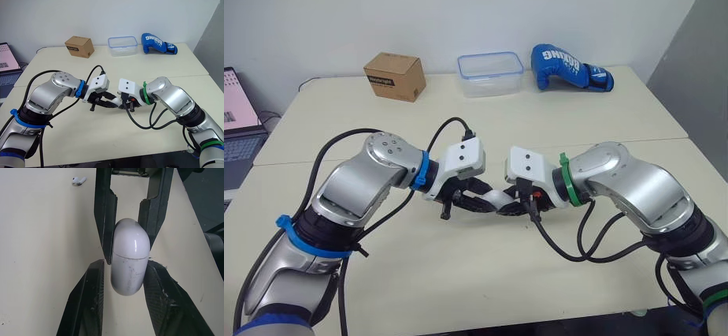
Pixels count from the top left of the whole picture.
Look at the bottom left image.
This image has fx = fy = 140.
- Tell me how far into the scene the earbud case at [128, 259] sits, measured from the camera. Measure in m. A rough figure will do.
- From the lens, the earbud case at [128, 259] is about 0.07 meters away.
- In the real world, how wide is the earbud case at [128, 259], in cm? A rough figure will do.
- Edge to edge, the earbud case at [128, 259] spans 2 centimeters.
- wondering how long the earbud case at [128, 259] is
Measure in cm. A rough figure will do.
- Based on the photo, the length of the earbud case at [128, 259] is estimated at 4 centimeters.
